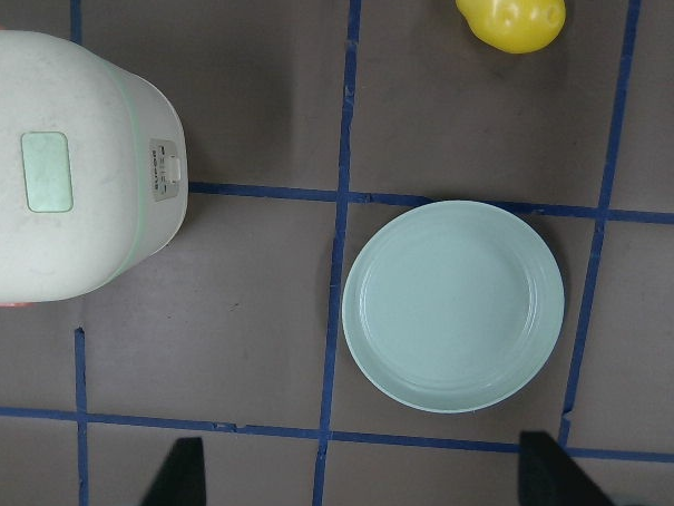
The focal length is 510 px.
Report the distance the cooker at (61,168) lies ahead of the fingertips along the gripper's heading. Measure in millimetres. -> 142 mm.
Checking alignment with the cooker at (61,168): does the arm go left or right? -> Left.
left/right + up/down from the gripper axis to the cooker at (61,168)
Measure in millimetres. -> 159 mm left / 97 mm up.
